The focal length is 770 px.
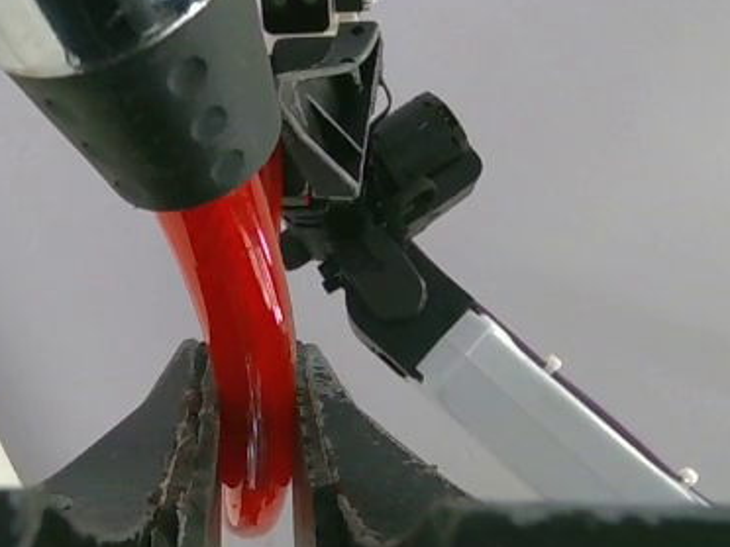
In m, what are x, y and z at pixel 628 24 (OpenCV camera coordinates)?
(0.247, -0.237, 0.763)

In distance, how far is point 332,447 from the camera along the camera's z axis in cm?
9.2

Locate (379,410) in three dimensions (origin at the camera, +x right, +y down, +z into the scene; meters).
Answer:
(0.012, 0.129, 0.732)

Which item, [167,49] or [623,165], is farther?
[623,165]

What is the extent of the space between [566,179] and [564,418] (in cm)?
35.9

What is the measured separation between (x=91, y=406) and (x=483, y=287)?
0.390 metres

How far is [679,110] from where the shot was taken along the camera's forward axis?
0.765 meters

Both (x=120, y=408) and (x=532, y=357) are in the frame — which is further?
(x=120, y=408)

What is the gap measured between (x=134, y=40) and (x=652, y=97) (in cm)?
77.0

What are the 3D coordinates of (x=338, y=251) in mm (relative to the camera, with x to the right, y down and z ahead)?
(-16, -12, 445)

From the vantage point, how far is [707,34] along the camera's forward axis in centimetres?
76.9

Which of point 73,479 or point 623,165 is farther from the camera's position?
point 623,165

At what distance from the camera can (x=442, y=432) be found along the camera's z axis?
73.6 cm

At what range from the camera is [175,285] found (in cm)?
72.4

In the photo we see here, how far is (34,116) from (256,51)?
2.359 feet

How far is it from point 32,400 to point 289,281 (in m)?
0.273

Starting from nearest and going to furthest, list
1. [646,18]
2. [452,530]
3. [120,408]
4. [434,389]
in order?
[452,530]
[434,389]
[120,408]
[646,18]

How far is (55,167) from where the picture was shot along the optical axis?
715mm

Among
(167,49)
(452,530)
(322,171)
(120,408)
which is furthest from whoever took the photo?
(120,408)

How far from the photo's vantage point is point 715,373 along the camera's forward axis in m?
0.763

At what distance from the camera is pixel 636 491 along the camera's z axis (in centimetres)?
44.3

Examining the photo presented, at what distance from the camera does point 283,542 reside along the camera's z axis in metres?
0.730

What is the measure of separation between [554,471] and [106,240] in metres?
0.468
